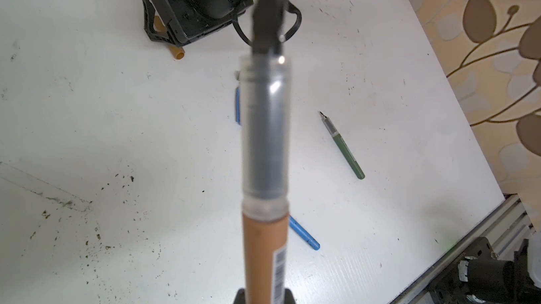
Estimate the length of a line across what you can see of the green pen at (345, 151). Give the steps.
Actual size ~ 12.2 cm
Edge pixels: (321, 112), (362, 178)
Apparent size = sqrt((362 - 321)**2 + (178 - 112)**2) = 78 px
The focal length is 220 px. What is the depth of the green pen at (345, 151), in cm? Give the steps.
Distance = focal length * actual size / apparent size = 220 * 12.2 / 78 = 34.4 cm
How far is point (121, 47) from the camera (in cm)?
27.9
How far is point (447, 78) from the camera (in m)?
0.608
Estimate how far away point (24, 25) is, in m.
0.246
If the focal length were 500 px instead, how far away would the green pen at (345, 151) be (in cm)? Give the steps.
Distance = focal length * actual size / apparent size = 500 * 12.2 / 78 = 78.2 cm
